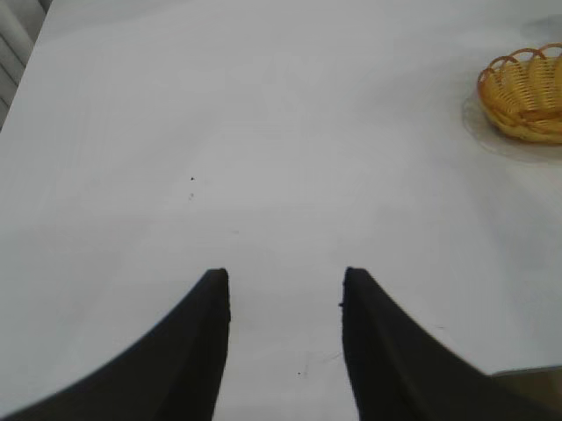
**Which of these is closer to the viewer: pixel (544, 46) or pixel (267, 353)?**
pixel (267, 353)

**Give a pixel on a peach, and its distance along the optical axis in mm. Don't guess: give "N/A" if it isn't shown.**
N/A

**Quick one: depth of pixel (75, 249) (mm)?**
406

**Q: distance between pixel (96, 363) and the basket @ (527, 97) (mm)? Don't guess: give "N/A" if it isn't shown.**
465

